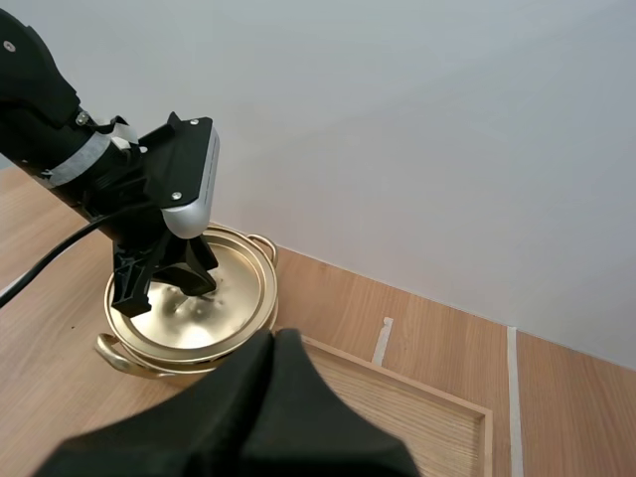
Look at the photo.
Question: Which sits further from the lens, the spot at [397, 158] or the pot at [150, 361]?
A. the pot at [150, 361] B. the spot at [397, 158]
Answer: B

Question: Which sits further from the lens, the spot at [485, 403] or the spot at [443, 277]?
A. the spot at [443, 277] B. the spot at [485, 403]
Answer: A

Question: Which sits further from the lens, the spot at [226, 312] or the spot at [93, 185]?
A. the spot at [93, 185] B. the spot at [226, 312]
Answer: B

